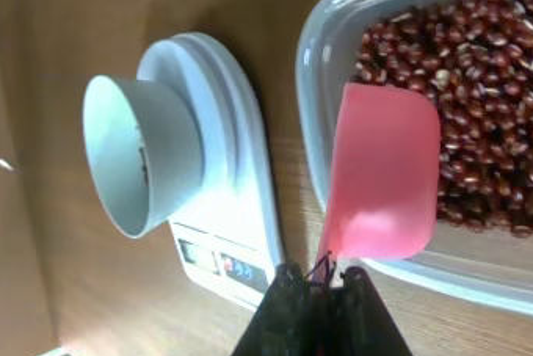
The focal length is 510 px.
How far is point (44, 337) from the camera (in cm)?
105.2
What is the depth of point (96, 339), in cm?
81.5
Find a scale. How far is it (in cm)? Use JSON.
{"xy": [223, 225], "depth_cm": 39.6}
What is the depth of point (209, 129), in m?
0.357
